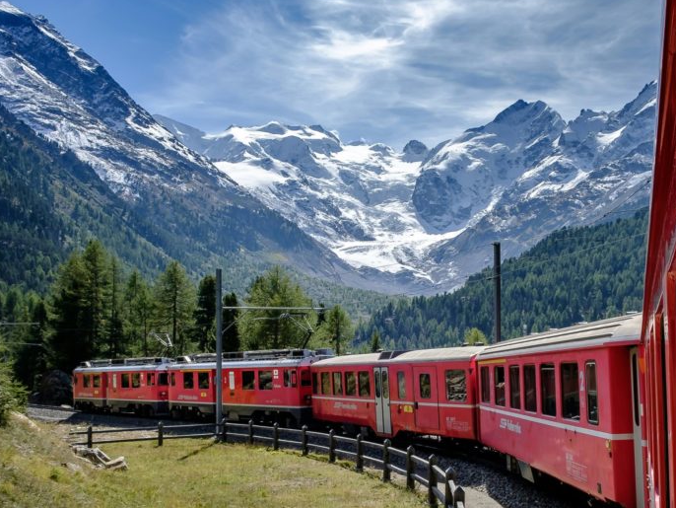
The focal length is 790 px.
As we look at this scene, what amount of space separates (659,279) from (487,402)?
662 inches

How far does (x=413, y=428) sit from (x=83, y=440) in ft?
48.0

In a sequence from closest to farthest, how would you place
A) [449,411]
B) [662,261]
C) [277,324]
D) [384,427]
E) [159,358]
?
1. [662,261]
2. [449,411]
3. [384,427]
4. [159,358]
5. [277,324]

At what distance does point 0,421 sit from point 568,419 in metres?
15.0

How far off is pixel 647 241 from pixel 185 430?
3664 cm

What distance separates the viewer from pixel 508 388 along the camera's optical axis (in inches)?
711

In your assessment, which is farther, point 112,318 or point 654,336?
point 112,318

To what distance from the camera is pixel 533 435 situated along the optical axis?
51.8 ft

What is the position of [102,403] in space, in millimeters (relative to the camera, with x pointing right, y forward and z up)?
(-15816, 53091, -10079)

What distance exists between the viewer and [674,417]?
12.7ft

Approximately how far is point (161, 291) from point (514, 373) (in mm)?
62231

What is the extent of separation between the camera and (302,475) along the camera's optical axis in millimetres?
23039

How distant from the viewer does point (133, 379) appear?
49759 millimetres

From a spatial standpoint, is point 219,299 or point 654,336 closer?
point 654,336

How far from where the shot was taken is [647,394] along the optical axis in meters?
7.71

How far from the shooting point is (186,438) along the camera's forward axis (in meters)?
35.2

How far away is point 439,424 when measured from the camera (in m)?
24.4

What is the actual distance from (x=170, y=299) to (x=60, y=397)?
14.0 meters

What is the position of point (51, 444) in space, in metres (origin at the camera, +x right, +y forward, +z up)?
(-7.76, 21.39, -5.16)

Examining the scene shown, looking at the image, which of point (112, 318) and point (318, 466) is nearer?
point (318, 466)

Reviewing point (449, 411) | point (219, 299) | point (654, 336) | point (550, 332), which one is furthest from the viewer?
point (219, 299)

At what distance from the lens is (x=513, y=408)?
57.5 ft

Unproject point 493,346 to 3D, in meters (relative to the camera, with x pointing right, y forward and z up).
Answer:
(4.31, 21.97, -2.57)
